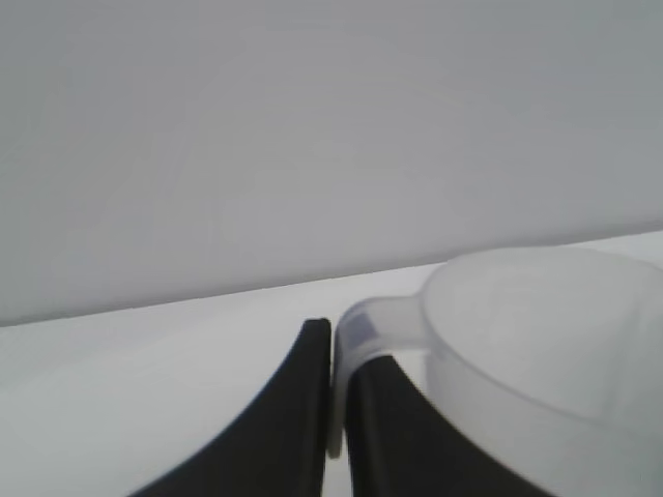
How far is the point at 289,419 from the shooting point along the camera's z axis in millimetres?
79

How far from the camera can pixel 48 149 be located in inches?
12.54

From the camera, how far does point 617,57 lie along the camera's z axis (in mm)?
335

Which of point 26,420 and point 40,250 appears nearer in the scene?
point 26,420

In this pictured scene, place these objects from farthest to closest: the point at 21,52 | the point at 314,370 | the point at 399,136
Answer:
the point at 399,136 → the point at 21,52 → the point at 314,370

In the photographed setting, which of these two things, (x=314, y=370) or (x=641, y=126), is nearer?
(x=314, y=370)

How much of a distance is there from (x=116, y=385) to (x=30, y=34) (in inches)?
7.88

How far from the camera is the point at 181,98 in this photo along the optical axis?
31.3cm

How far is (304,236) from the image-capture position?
1.226 ft

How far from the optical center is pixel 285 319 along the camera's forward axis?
35.4 cm

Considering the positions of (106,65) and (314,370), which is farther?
(106,65)

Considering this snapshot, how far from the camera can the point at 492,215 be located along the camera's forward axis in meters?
0.385

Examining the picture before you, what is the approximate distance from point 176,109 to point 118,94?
1.27 inches

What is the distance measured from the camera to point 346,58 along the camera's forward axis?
313 millimetres

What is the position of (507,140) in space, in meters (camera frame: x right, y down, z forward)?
(0.112, -0.062, 0.354)

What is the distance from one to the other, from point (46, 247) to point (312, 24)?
0.733 feet

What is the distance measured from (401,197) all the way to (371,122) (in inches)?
2.32

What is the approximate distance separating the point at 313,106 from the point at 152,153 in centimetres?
10.2

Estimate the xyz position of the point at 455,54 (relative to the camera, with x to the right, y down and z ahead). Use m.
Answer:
(0.070, -0.108, 0.320)

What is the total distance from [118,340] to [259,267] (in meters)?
0.104

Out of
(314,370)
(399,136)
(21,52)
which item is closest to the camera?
(314,370)

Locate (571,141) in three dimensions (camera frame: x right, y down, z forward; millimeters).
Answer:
(157, -63, 361)

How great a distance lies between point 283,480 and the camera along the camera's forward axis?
0.205 ft
